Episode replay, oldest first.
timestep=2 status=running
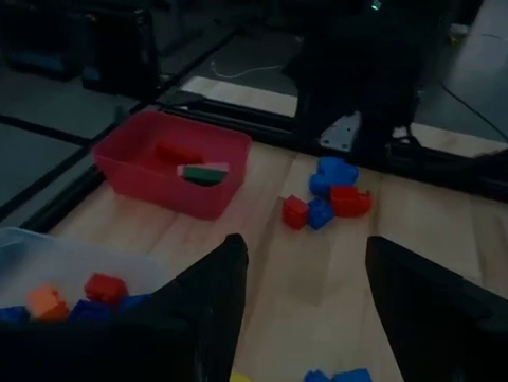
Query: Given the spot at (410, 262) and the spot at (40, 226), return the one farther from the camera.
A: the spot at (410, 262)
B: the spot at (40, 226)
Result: B
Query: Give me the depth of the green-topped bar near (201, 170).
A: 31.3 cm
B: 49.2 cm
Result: B
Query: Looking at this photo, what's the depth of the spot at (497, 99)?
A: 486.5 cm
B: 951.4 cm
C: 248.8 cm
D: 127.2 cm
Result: C
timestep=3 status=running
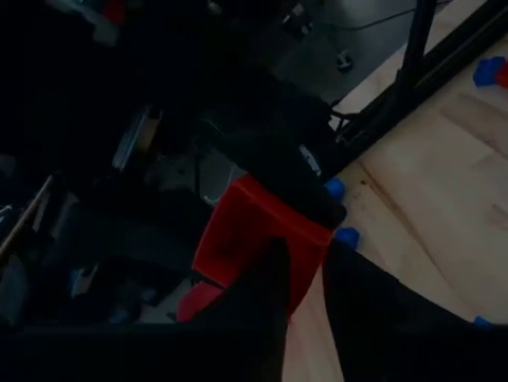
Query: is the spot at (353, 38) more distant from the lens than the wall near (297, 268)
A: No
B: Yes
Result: B
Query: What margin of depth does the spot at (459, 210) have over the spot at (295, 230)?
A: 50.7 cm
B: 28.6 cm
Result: B
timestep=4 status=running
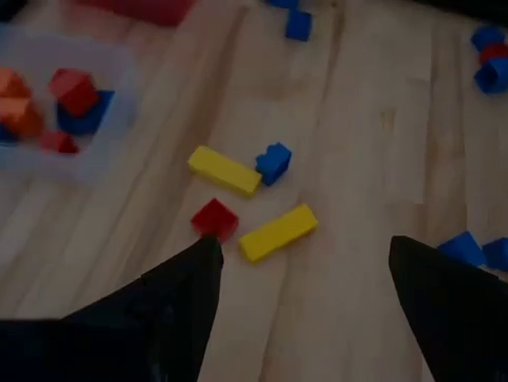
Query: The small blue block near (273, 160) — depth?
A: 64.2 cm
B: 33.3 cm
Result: B
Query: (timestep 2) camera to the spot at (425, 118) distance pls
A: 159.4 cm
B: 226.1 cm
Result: B
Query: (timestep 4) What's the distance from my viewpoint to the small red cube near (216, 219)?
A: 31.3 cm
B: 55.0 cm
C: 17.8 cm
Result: A
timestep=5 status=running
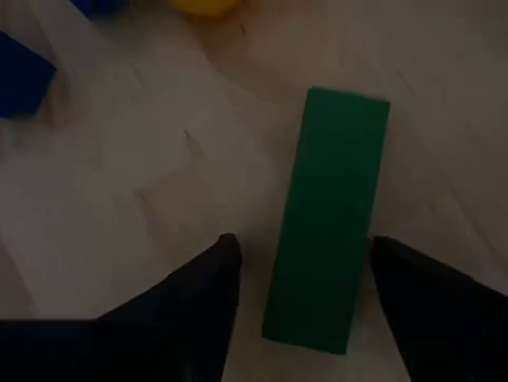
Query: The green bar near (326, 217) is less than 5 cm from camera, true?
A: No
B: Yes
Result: A
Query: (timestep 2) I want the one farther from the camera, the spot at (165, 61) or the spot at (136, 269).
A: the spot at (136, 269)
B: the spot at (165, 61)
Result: B
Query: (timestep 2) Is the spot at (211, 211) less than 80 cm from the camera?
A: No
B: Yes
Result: B
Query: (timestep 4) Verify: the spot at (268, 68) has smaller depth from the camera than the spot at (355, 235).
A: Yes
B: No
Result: B
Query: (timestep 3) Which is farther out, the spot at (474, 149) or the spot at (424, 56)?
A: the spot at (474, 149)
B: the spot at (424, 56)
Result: B
